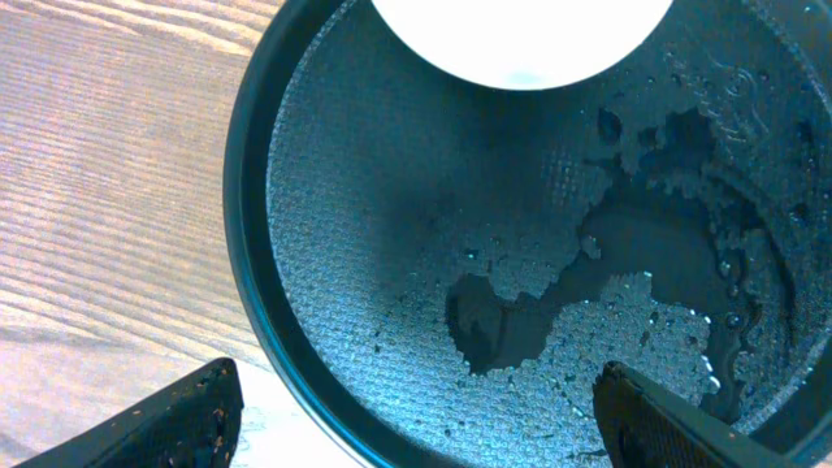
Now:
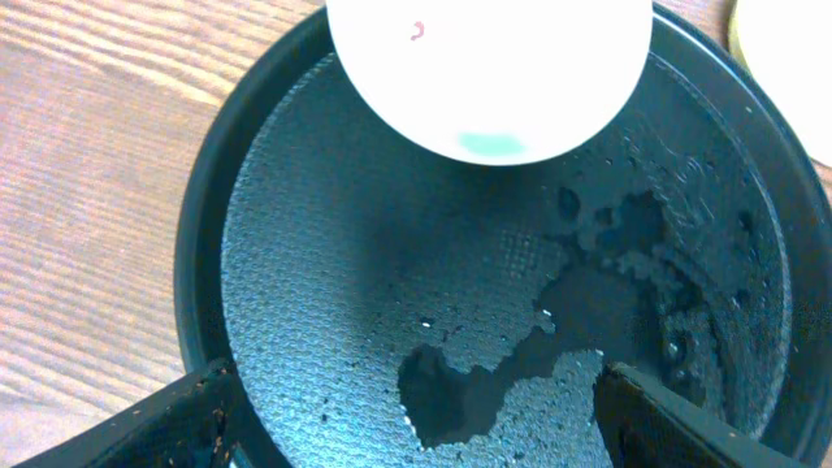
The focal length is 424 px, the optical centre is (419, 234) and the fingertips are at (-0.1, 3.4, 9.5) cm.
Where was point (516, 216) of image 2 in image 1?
[555, 143]
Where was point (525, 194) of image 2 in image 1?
[563, 120]
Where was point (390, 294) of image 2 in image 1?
[432, 228]
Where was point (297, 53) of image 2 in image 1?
out of view
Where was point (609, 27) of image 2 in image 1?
out of view
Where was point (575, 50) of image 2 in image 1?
out of view
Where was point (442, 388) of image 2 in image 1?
[490, 315]
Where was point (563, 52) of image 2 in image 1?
out of view
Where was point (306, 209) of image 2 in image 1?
[343, 151]
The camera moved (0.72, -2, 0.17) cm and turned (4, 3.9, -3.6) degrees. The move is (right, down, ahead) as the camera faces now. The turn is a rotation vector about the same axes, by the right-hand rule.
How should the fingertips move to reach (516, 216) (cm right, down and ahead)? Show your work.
Same point in image 1: (555, 143)
Lens distortion: small
Corrected for the turn = (555, 143) rotated by (-4, -3.9, 3.6) degrees = (527, 183)
Parallax in y = 183 − 216 = -33 px
Pixels from centre = 183 − 234 = -51 px
Depth = (focal length × move down − pixels from centre × move ahead) / parallax = (424 × (-2) − (-51) × 0.17) / (-33) = (-848 − (-8.67)) / (-33) = -839.33 / (-33) = 25.4 cm
Right of the camera = (x − centre x) × depth / focal length = (516 − 419) × 25.4 / 424 = 5.8 cm
Down from the camera = (y − centre y) × depth / focal length = (216 − 234) × 25.4 / 424 = -1.1 cm
Offset = (right, down, depth) − fingertips = (5.8, -1.1, 25.4) − (-0.1, 3.4, 9.5) = (5.9, -4.5, 15.9) cm
Between the fingers? no
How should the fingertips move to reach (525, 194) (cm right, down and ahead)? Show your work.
Same point in image 1: (563, 120)
Lens distortion: small
Corrected for the turn = (563, 120) rotated by (-4, -3.9, 3.6) degrees = (535, 161)
Parallax in y = 161 − 194 = -33 px
Pixels from centre = 161 − 234 = -73 px
Depth = (focal length × move down − pixels from centre × move ahead) / parallax = (424 × (-2) − (-73) × 0.17) / (-33) = (-848 − (-12.41)) / (-33) = -835.59 / (-33) = 25.3 cm
Right of the camera = (x − centre x) × depth / focal length = (525 − 419) × 25.3 / 424 = 6.3 cm
Down from the camera = (y − centre y) × depth / focal length = (194 − 234) × 25.3 / 424 = -2.4 cm
Offset = (right, down, depth) − fingertips = (6.3, -2.4, 25.3) − (-0.1, 3.4, 9.5) = (6.4, -5.8, 15.8) cm
Between the fingers? no
